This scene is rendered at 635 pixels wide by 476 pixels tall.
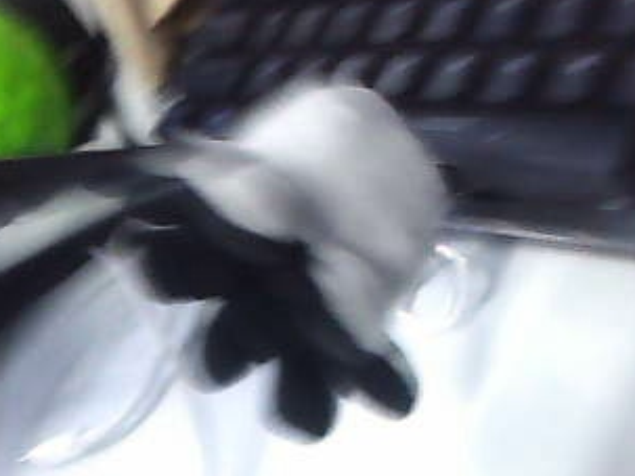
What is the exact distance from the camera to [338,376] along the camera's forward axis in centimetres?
19.3

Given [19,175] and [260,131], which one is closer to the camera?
[19,175]

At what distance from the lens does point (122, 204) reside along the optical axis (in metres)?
0.17

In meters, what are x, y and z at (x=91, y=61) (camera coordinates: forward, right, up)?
(0.428, -0.100, 0.078)

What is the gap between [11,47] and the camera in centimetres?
38.3

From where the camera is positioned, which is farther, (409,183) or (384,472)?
(384,472)

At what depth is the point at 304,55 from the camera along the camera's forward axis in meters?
0.31

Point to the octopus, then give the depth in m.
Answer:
[325,212], 0.182 m

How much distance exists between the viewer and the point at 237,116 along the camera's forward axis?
0.32m

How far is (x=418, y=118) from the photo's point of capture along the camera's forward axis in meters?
0.26

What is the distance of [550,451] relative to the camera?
0.24 m

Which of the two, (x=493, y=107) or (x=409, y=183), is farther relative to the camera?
(x=493, y=107)

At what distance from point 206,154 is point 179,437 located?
15.8cm

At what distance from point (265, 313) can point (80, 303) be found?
205 mm

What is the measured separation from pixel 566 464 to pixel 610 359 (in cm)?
2.9

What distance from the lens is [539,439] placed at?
0.783ft

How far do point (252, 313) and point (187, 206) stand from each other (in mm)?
26

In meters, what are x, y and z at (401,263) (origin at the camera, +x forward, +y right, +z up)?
(0.191, 0.017, -0.005)
